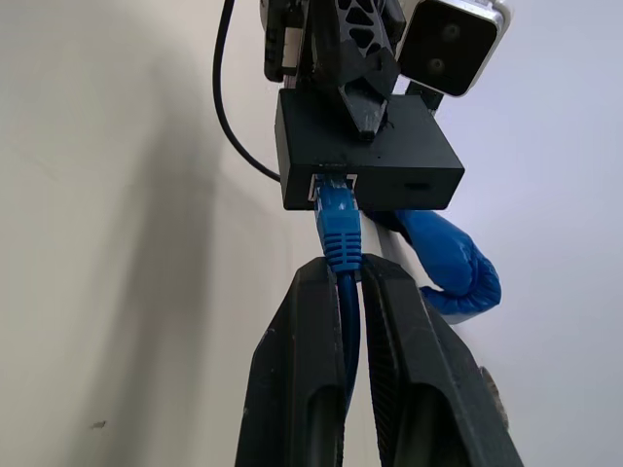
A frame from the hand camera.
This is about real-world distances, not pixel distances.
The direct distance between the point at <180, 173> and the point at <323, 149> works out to 186 millimeters.
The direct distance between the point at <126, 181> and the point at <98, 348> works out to 105 millimeters.
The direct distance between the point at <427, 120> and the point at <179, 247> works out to 169 millimeters.
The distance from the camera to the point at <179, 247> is 243 millimeters.
